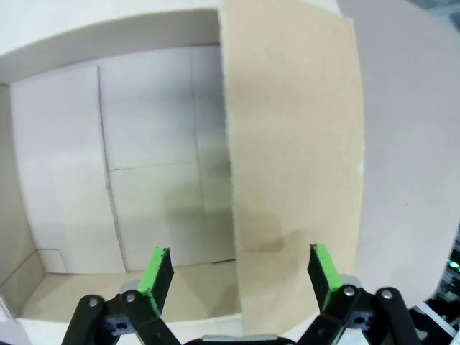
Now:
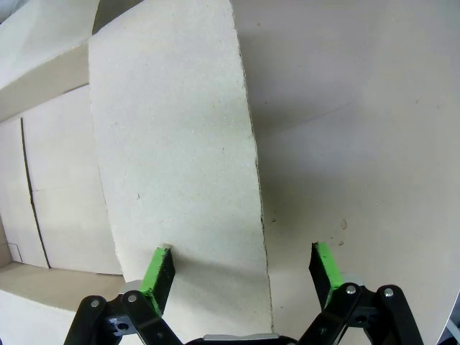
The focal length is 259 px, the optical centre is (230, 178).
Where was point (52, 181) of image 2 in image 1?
[158, 156]
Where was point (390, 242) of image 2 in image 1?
[432, 202]
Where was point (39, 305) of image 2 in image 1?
[186, 323]
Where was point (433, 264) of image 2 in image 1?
[447, 218]
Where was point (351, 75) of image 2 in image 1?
[425, 90]
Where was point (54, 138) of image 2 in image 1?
[169, 99]
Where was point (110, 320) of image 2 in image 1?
on the gripper
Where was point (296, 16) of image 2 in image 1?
[402, 40]
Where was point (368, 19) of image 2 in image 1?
[434, 53]
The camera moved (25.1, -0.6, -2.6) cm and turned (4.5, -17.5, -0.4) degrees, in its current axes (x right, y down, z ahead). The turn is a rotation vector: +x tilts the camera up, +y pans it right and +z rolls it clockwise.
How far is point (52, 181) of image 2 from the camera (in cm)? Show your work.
In image 1: (158, 156)
Lens distortion: too large to triangulate
Depth by eye ≈ 29.8 cm
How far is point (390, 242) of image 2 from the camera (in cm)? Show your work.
In image 1: (432, 202)
Lens distortion: too large to triangulate
Depth by eye ≈ 25.1 cm
